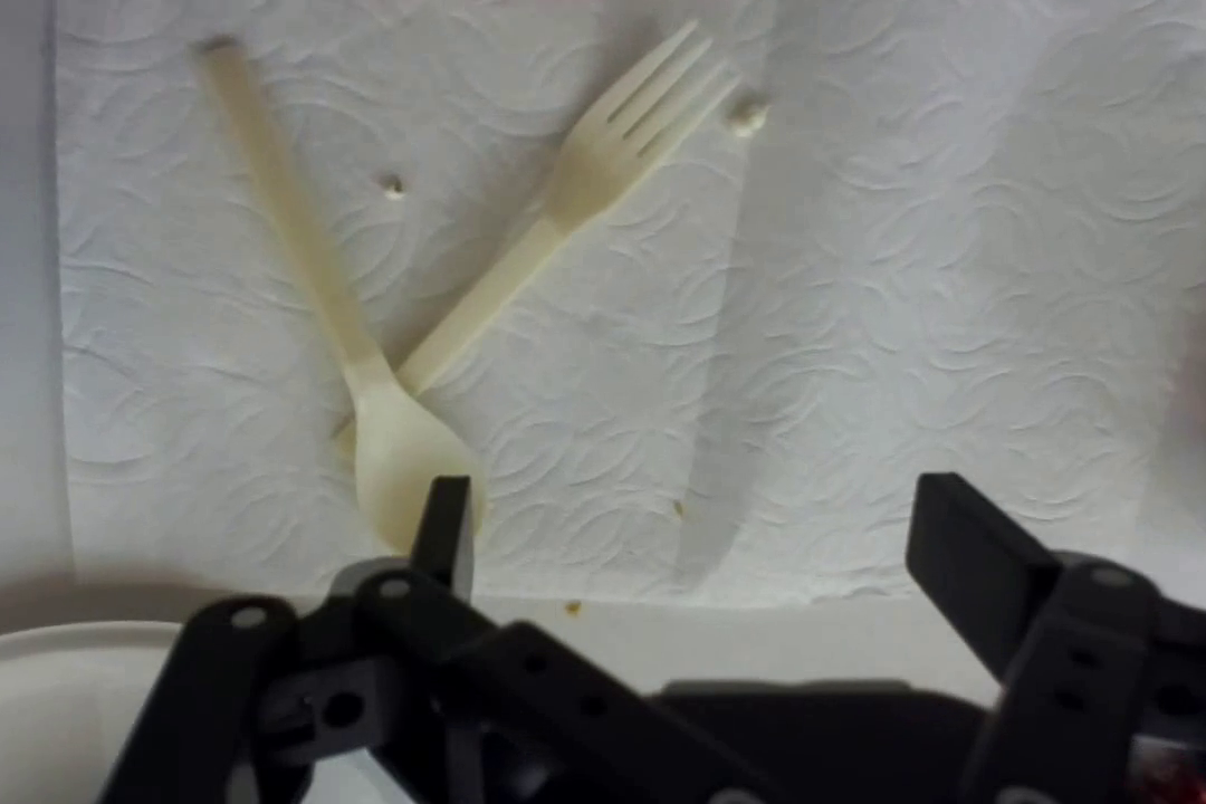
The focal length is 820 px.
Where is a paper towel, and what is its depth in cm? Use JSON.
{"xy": [871, 305], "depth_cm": 25.8}
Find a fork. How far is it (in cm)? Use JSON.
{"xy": [657, 102], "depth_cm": 22.7}
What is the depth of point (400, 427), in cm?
23.8
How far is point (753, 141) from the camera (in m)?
0.235
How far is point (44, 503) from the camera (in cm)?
22.6
